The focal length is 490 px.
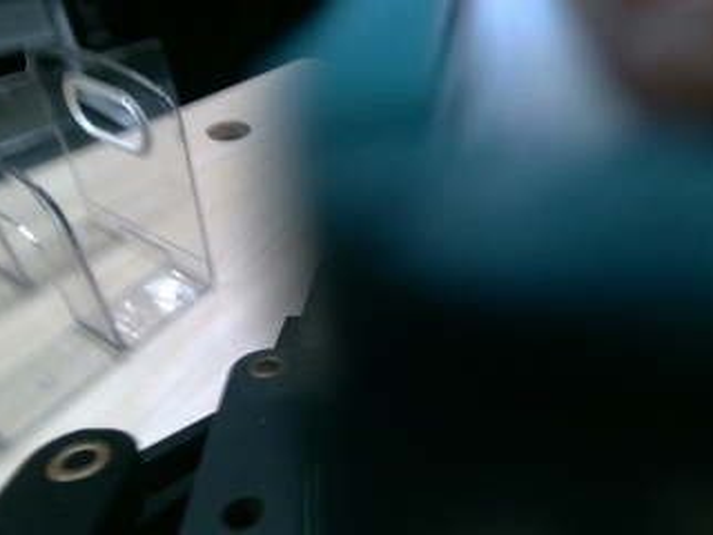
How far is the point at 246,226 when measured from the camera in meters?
0.424

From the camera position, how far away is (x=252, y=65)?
1.684m

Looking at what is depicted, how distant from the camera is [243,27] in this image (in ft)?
5.252

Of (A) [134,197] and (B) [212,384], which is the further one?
(A) [134,197]

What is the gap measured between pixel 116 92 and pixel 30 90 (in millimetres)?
82

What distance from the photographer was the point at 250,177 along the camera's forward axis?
0.482 metres

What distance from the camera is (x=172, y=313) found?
0.345m

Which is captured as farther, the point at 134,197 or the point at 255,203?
the point at 255,203

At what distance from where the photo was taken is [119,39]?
2413 mm

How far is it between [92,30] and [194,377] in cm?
258.0

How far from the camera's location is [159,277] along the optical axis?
14.17 inches

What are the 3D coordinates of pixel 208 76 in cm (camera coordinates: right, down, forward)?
(-49.2, -63.5, 163.4)

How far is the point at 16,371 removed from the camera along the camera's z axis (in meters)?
0.305

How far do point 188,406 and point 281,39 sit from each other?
5.147 ft

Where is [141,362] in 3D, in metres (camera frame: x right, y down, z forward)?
(-0.137, 0.061, 0.316)

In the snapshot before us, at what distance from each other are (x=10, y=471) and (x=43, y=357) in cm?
7.4

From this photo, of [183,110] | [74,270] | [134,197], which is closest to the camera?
[74,270]
